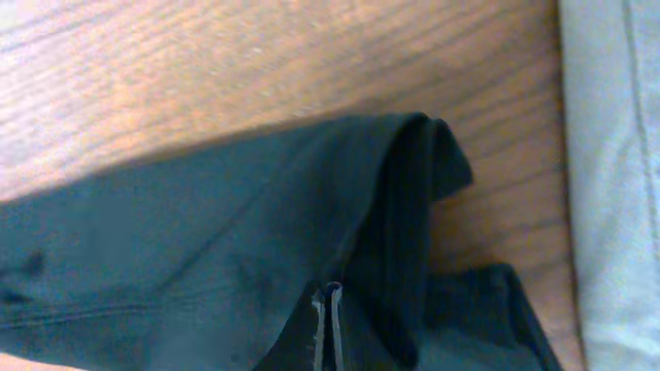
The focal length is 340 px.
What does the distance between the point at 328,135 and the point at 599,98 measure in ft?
0.270

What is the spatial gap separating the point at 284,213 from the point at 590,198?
9.6cm

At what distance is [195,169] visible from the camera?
0.136 metres

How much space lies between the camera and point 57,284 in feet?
0.483

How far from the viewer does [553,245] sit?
10.2 centimetres

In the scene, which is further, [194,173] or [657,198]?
[194,173]

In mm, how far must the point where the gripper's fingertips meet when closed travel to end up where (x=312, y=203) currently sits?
39

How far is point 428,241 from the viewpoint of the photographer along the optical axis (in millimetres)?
105

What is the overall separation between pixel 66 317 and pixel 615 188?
20.9cm

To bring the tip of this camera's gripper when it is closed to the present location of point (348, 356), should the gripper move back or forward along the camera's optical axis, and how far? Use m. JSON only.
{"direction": "back", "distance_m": 0.038}

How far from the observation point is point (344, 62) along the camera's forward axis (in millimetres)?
122

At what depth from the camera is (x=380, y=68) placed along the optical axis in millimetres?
119

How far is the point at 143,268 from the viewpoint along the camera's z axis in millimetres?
139

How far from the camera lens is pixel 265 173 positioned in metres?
0.128

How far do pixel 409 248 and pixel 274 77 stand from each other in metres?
0.081

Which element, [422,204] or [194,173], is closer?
[422,204]

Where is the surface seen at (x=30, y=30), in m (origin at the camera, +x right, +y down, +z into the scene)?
(-0.149, -0.077, 0.167)

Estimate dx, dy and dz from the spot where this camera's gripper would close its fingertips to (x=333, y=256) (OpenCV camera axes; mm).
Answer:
(3, -10, 22)

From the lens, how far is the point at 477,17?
4.35 inches

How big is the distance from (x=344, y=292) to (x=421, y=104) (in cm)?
6.8

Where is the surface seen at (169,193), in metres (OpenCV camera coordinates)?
(-0.065, 0.004, 0.139)

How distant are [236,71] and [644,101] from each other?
0.132m

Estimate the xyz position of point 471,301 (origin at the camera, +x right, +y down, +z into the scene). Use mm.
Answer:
(44, 36, 102)

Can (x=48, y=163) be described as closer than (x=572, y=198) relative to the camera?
No

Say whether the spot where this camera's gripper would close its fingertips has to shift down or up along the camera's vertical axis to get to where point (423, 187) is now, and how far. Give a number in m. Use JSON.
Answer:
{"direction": "up", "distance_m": 0.034}

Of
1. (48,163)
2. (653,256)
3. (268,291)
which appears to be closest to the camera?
(653,256)

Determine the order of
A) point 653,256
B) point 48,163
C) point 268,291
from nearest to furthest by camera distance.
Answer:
point 653,256
point 268,291
point 48,163
